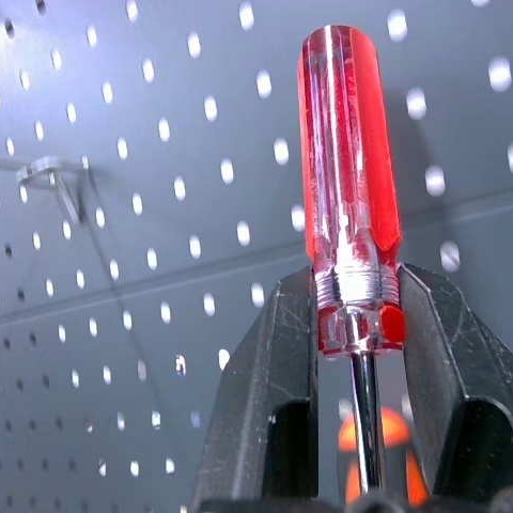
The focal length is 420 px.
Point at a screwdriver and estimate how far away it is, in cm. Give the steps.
Pixel: (350, 195)
Endpoints: (311, 260), (396, 256)
Size in the image = sqrt((396 - 311)^2 + (260 - 256)^2) = 85 px
Real size: about 2.0 cm
Distance from the camera = focal length * real size / size in the image = 420 * 2.0 / 85 = 9.9 cm
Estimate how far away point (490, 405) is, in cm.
6.0
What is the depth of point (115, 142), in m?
0.18
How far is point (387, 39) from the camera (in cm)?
13.5
